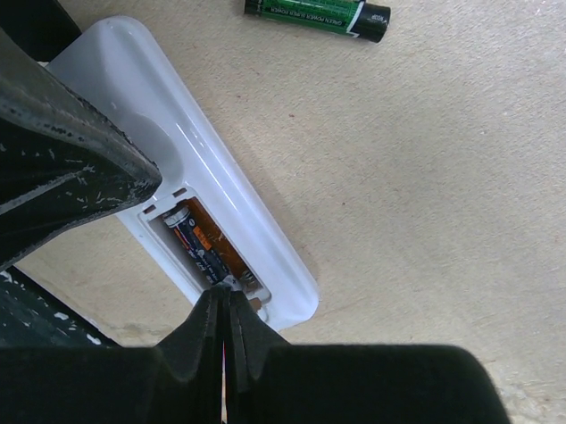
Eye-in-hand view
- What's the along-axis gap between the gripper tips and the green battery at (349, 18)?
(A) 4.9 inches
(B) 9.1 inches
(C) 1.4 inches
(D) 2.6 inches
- C
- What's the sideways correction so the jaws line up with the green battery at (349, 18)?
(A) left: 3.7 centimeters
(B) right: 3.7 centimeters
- B
